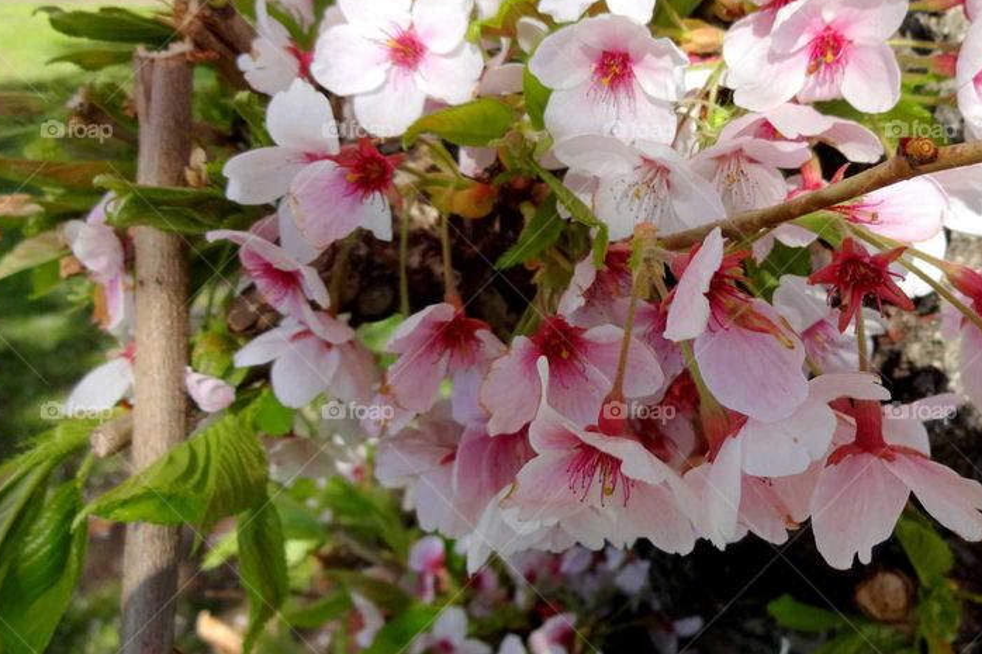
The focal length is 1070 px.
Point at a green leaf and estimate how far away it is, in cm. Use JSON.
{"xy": [40, 580], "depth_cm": 26.0}
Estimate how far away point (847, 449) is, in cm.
20.0
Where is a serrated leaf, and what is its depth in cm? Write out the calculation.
Position in the image: (193, 480)
Opposite edges: (87, 514), (263, 452)
Size in pixels = sqrt((263 - 87)**2 + (514 - 452)**2) = 187 px
Actual size ~ 4.1 cm
Depth = focal length * actual size / size in pixels = 1070 * 4.1 / 187 = 23.5 cm
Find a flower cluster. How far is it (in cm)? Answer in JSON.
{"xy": [660, 177], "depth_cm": 21.2}
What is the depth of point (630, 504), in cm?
20.9
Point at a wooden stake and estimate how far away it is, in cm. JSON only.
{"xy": [156, 364], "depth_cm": 25.4}
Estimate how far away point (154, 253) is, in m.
0.255
